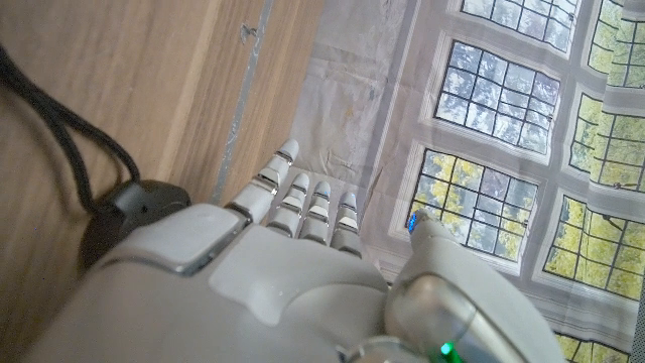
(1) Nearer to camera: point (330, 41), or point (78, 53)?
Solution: Point (78, 53) is closer to the camera.
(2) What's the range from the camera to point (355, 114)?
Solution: It's about 487 mm away.
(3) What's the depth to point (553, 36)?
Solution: Roughly 509 mm from the viewpoint.
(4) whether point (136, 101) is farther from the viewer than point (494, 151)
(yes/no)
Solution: No
